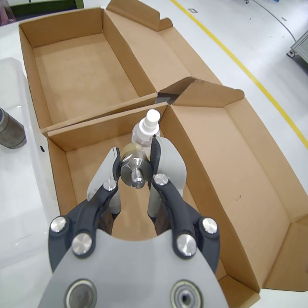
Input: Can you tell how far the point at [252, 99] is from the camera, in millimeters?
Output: approx. 1368 millimeters
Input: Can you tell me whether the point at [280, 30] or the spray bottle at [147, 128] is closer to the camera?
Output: the spray bottle at [147, 128]
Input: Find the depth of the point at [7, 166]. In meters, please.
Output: approx. 0.230 meters
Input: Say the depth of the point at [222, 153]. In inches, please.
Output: approx. 10.9 inches
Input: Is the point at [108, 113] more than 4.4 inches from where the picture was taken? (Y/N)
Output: Y
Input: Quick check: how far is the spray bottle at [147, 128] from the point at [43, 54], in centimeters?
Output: approx. 39.5 centimeters
